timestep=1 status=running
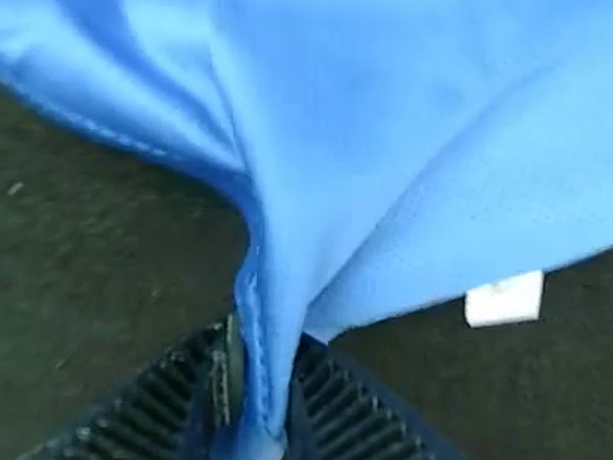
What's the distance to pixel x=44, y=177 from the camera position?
0.159 m
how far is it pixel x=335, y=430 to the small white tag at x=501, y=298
0.084 m
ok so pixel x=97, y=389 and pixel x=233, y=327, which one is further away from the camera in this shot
Pixel x=97, y=389
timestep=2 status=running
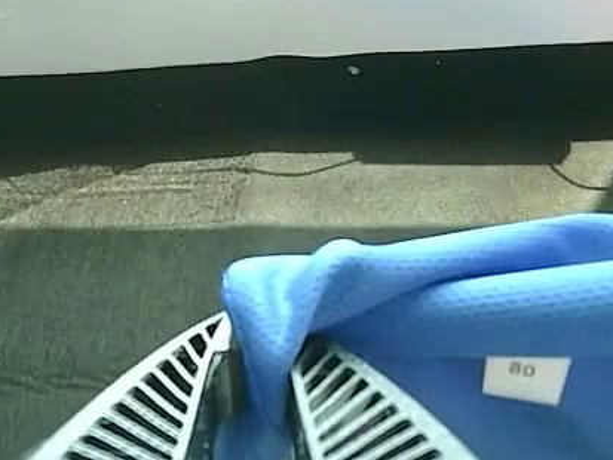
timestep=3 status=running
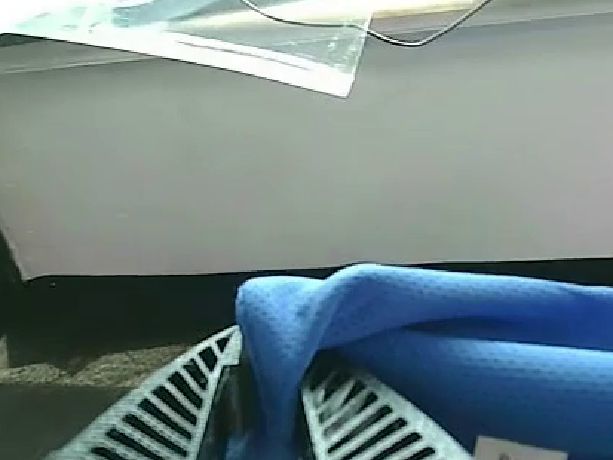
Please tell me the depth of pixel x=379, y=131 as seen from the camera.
0.598 m
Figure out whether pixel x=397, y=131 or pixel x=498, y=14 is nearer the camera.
Pixel x=498, y=14
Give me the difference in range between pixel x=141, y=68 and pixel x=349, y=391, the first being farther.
0.497 m
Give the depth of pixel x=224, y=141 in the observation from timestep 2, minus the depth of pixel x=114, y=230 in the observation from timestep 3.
-0.132 m
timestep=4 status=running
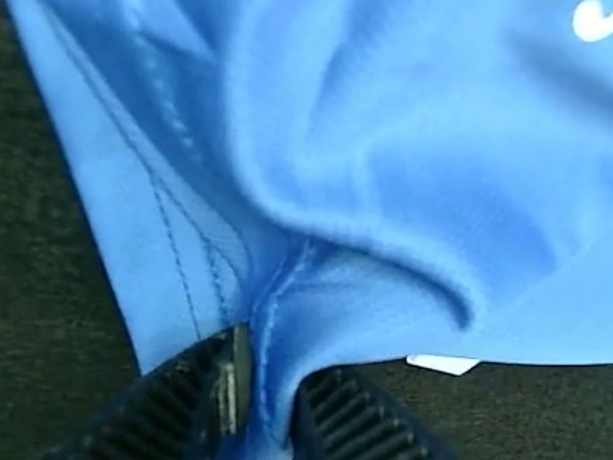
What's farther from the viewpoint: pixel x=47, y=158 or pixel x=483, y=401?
Pixel x=483, y=401
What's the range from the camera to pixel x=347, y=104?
0.116 m
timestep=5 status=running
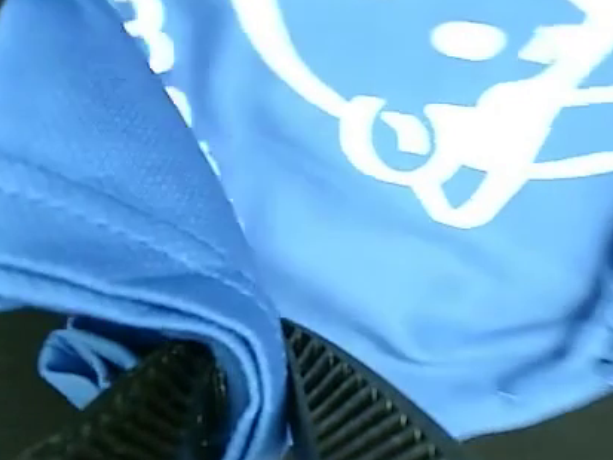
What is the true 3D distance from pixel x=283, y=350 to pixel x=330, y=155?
0.053 m
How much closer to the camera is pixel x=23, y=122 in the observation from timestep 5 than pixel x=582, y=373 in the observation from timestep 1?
0.064 m
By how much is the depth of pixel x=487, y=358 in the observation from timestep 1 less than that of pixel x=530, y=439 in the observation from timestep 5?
0.038 m
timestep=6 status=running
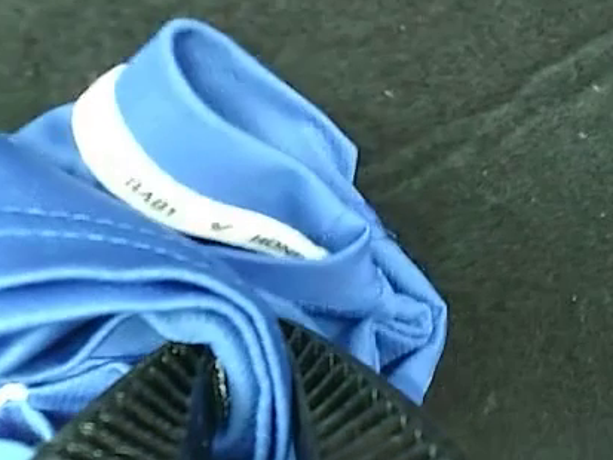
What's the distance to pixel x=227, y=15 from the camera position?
0.145 m
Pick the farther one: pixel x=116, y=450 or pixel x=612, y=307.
Pixel x=612, y=307
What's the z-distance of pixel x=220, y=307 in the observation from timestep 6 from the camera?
0.117 m
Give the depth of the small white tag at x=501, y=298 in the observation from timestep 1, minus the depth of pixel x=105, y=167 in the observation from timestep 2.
-0.391 m
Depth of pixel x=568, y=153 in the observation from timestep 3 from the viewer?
0.579 m
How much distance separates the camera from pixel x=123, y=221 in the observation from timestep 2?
0.529 m
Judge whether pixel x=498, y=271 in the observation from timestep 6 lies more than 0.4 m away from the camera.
No
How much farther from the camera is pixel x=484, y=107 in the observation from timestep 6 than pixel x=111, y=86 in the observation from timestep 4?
0.040 m
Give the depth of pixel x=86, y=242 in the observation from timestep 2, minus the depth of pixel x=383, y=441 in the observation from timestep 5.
0.426 m
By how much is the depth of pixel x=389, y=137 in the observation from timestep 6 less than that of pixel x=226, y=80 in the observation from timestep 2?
0.424 m
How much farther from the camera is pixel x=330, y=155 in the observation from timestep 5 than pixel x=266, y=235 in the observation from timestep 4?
0.032 m
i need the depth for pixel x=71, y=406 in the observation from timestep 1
0.190 m
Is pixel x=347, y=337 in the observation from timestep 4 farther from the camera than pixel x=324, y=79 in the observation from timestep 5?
No
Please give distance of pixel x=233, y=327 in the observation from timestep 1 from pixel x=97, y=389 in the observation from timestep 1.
0.078 m
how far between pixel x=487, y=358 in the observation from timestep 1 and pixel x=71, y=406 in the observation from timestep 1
0.115 m
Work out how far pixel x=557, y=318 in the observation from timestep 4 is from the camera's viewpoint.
0.141 m
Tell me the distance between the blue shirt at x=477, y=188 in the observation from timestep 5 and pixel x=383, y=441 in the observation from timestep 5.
0.085 m
